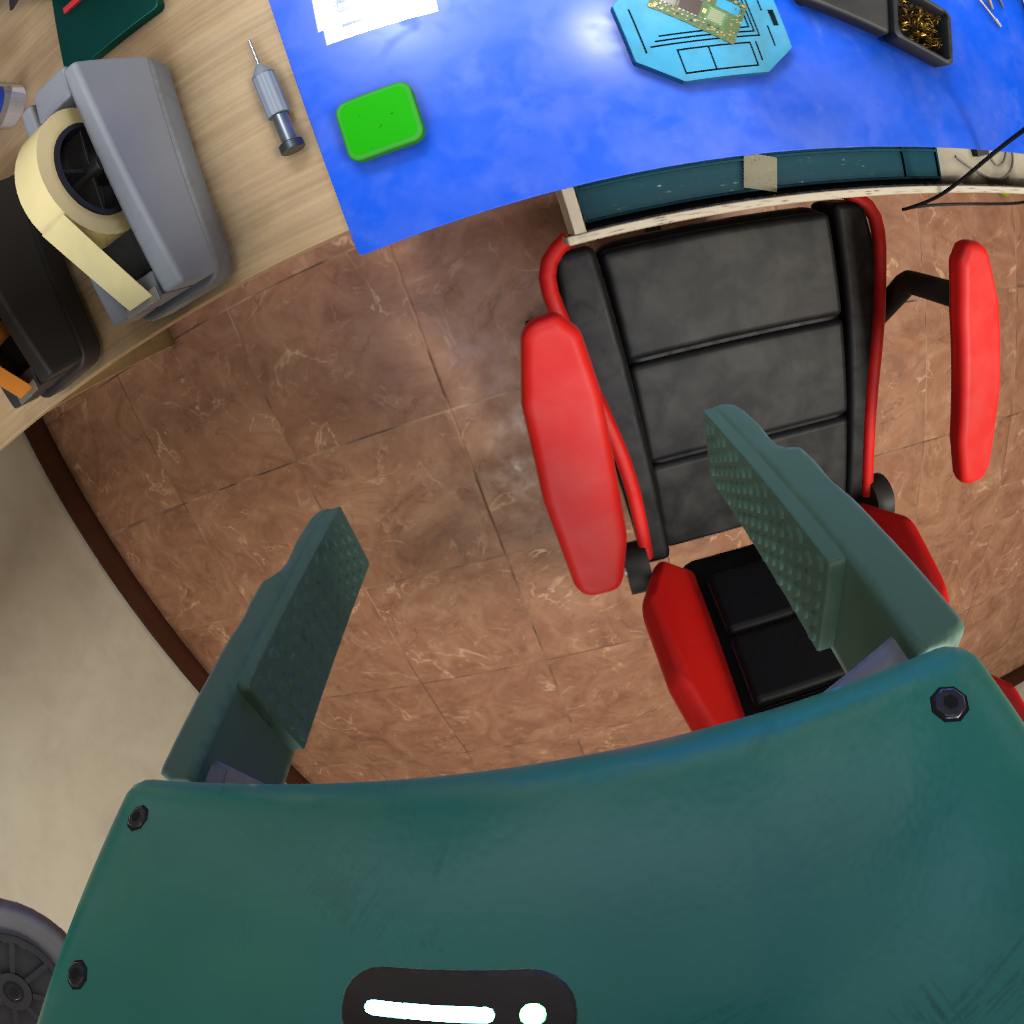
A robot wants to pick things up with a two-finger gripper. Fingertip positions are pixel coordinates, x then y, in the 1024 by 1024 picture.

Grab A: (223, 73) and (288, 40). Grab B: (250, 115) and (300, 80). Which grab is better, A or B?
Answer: B

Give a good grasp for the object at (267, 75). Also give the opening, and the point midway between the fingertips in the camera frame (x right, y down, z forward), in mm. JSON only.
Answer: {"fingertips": [[252, 108], [297, 83]], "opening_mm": 39, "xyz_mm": [-171, -299, 268]}

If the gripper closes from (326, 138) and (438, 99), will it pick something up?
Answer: Yes

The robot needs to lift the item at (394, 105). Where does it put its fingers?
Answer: [[332, 144], [435, 106]]

